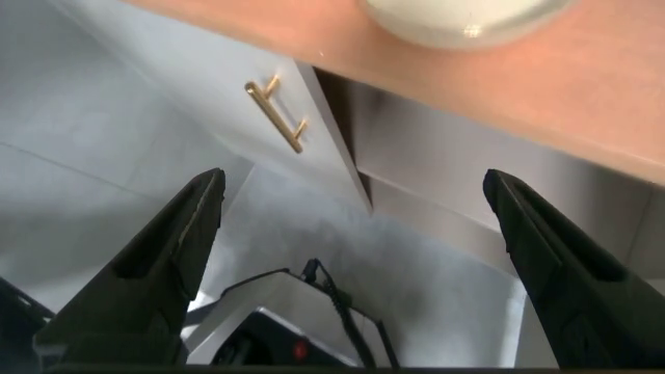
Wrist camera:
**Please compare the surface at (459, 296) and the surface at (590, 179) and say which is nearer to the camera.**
the surface at (590, 179)

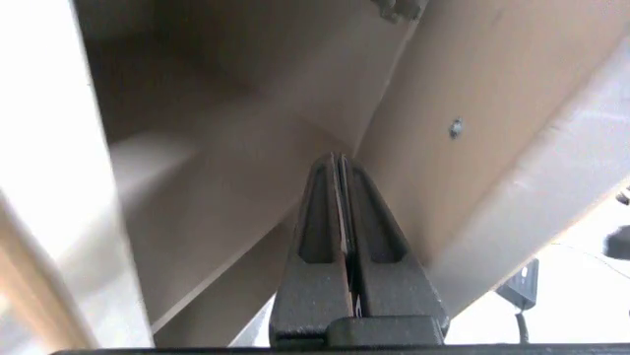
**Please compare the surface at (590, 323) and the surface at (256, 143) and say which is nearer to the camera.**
the surface at (256, 143)

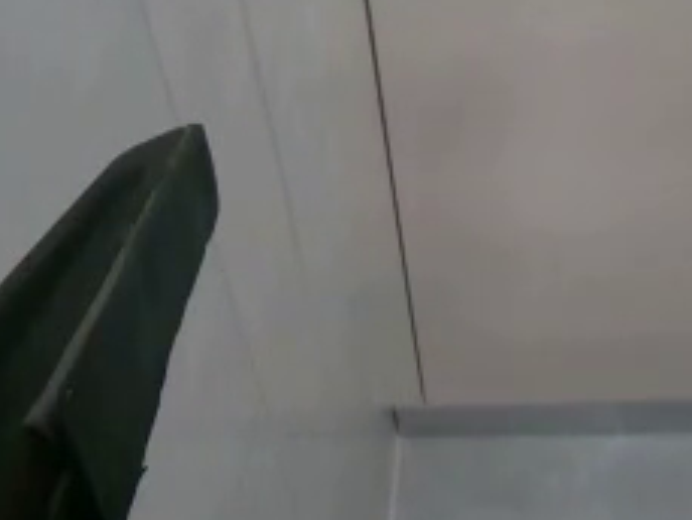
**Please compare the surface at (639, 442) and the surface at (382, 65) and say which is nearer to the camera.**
the surface at (382, 65)

